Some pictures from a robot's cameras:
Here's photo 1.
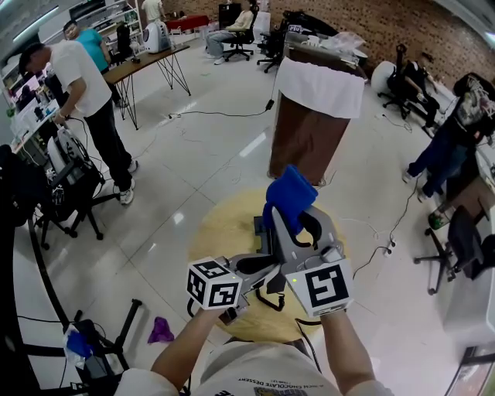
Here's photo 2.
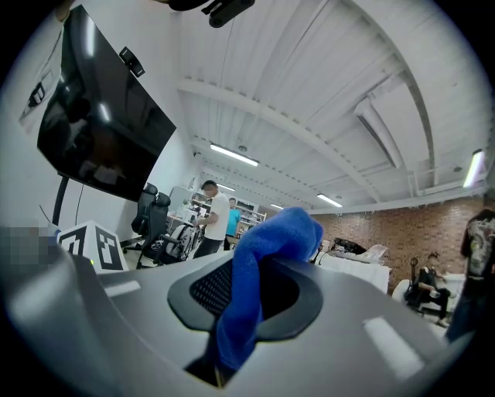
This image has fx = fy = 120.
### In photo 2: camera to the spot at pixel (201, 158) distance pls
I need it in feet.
13.6

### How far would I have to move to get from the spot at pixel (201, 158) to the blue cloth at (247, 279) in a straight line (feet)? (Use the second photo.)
15.4

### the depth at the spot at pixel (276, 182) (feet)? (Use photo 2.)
14.0

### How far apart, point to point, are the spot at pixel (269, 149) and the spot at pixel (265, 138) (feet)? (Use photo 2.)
1.2

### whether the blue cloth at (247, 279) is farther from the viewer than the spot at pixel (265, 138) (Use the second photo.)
no

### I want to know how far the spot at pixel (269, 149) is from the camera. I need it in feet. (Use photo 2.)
8.9

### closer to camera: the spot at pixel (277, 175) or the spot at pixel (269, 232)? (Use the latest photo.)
spot at pixel (269, 232)

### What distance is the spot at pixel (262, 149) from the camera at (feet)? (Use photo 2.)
9.2

